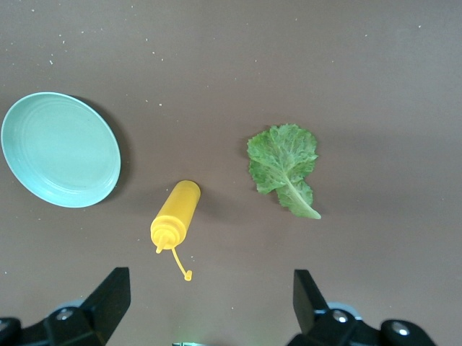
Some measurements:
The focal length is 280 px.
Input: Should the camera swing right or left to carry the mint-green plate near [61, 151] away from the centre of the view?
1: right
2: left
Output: 1
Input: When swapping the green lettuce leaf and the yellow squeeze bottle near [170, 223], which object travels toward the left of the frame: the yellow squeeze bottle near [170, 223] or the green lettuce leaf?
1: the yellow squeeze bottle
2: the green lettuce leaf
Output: 2
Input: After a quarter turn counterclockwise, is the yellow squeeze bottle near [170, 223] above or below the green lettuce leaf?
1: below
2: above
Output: 1
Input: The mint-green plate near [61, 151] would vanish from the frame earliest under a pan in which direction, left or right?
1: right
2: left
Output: 1
